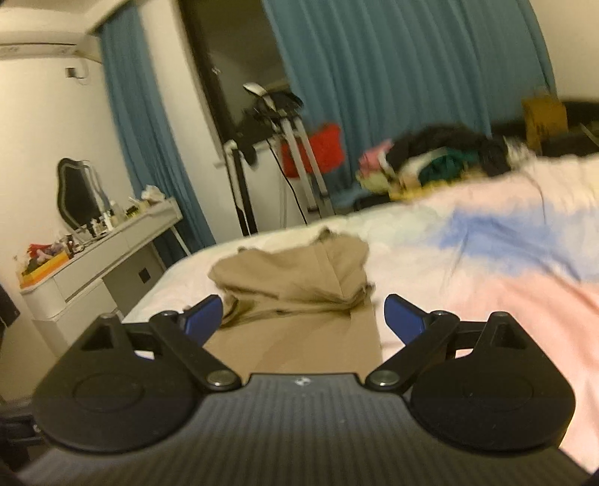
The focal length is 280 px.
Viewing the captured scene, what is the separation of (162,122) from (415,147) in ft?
5.299

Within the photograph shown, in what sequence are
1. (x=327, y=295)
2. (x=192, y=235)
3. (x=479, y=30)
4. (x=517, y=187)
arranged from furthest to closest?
(x=192, y=235) → (x=479, y=30) → (x=517, y=187) → (x=327, y=295)

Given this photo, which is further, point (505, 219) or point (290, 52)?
point (290, 52)

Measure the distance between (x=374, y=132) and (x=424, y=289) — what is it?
1.333 meters

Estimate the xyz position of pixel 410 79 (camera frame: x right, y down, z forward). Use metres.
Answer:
(0.600, -0.866, 1.319)

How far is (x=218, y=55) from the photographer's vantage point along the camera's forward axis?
162.0cm

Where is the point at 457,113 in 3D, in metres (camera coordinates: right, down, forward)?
(0.878, -0.681, 1.310)

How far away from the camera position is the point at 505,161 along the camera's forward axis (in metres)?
0.951

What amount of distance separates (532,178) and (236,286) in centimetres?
67.0

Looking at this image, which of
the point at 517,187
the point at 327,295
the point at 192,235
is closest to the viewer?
the point at 327,295

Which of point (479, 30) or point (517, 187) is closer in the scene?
point (517, 187)

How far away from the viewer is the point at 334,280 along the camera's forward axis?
16.47 inches

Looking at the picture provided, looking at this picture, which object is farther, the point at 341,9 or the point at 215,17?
the point at 215,17

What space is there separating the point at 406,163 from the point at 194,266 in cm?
95.5

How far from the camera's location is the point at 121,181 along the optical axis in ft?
5.576

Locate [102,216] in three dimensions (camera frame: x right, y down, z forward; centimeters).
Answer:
(-127.4, -10.1, 142.9)

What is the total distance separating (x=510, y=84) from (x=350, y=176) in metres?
1.212

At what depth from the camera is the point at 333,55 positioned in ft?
4.431

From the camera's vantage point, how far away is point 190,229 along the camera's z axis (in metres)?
1.880

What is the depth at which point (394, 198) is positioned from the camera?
118.8cm

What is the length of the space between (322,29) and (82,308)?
1.889 m

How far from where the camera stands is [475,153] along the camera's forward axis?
3.421 feet

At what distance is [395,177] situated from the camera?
3.996 ft
